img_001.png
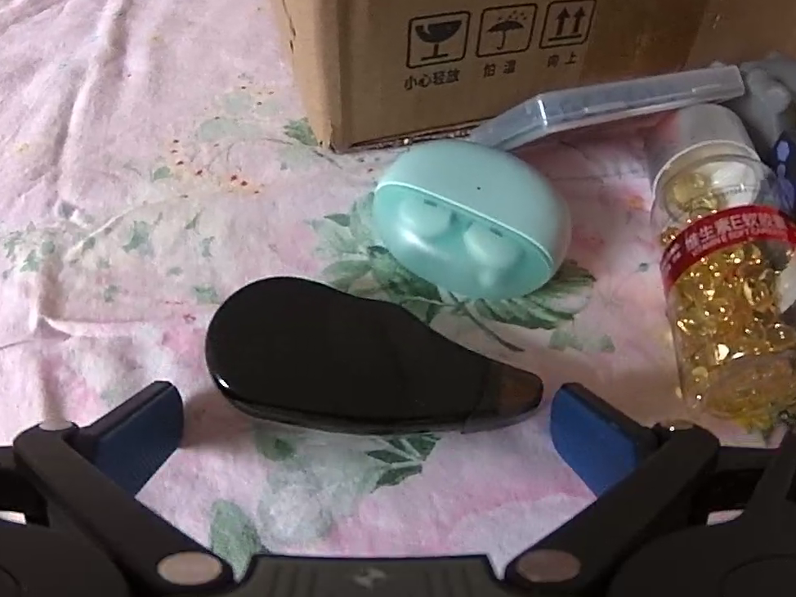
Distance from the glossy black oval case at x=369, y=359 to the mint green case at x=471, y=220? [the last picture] roughly 49 mm
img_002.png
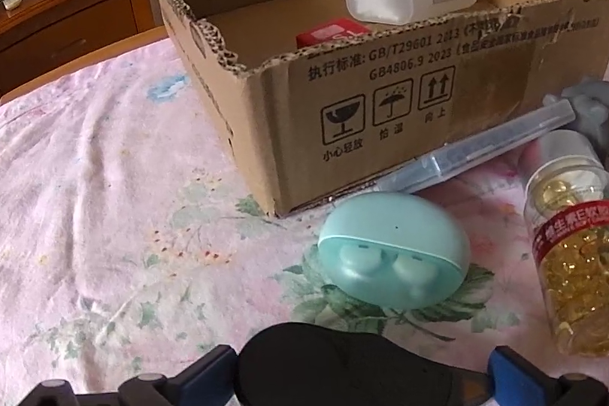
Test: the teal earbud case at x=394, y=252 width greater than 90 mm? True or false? false
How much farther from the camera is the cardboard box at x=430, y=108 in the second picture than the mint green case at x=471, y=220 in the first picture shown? 31 mm
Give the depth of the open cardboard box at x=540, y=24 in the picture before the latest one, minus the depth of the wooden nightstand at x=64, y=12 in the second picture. -542 mm
